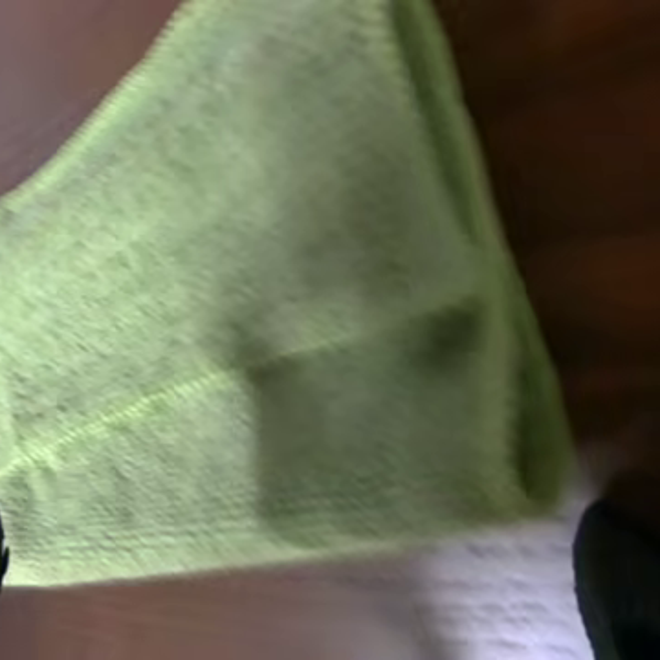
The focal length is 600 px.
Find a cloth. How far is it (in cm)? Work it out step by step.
Position in the image: (215, 358)
Edge pixels: (155, 45), (211, 568)
Apparent size = sqrt((211 - 155)**2 + (568 - 45)**2) = 526 px
Actual size ~ 12.6 cm
Depth = focal length * actual size / apparent size = 600 * 12.6 / 526 = 14.4 cm
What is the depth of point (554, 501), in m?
0.099
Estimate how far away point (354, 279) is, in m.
0.113
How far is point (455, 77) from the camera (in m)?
0.108
